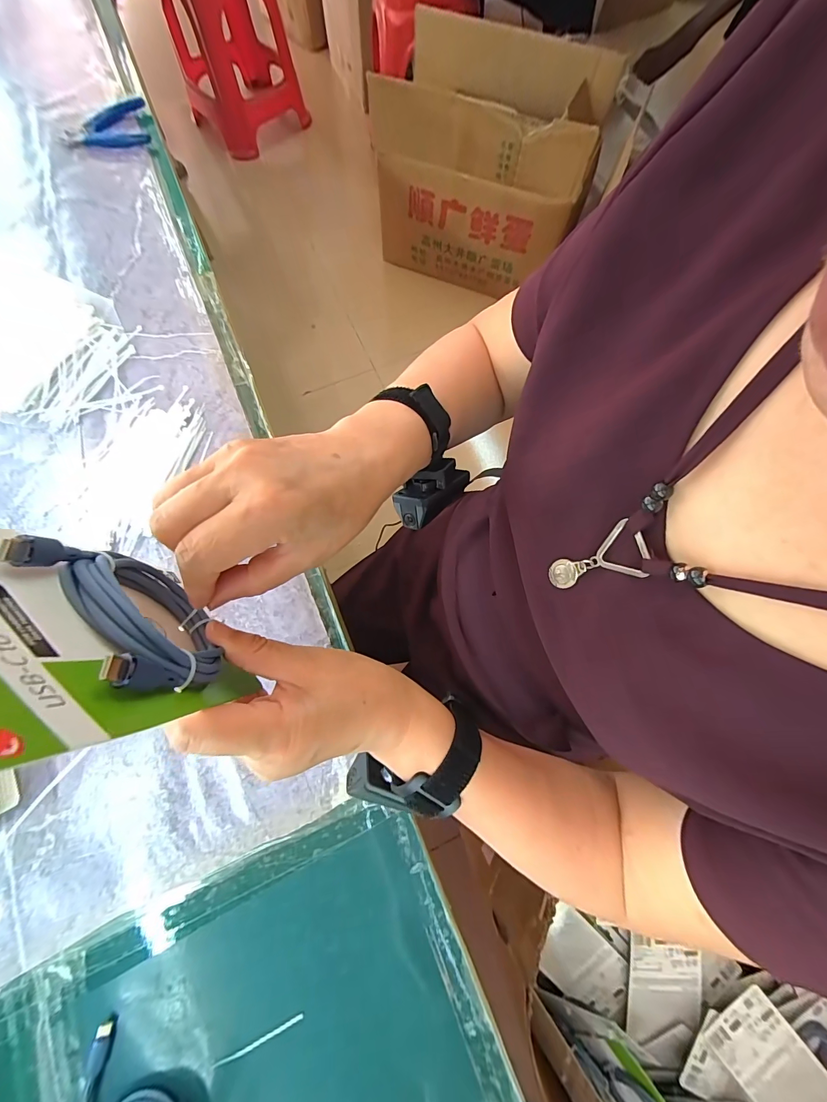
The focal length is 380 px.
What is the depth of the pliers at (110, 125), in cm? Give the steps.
Opposite edges: (64, 141), (146, 130)
Actual size across the line of sight: about 10.9 cm
Apparent size = sqrt((146 - 64)^2 + (141 - 130)^2) = 83 px
Depth = focal length * actual size / apparent size = 380 * 10.9 / 83 = 49.9 cm
